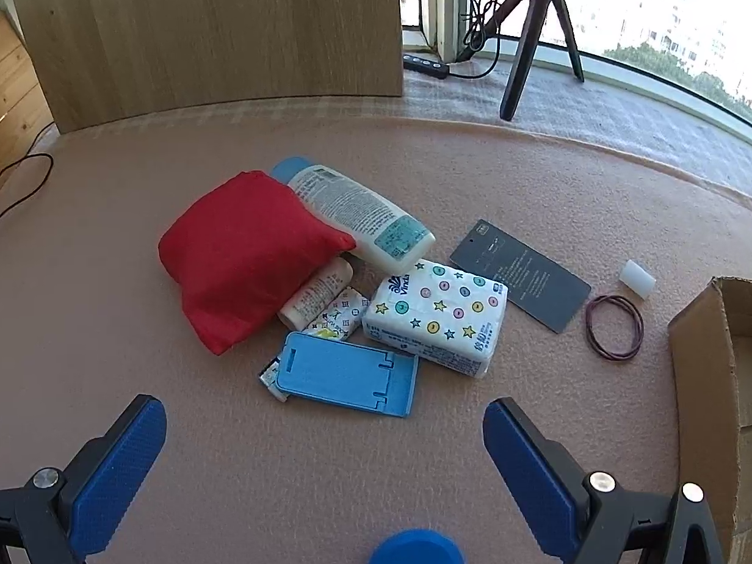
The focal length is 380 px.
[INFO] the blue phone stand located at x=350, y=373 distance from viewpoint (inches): 8
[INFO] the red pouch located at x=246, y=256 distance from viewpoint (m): 0.21
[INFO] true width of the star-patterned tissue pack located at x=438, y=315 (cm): 7
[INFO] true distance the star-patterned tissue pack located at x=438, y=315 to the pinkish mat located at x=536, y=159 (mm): 208
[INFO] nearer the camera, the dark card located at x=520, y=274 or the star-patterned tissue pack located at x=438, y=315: star-patterned tissue pack
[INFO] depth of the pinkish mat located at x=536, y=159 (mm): 289
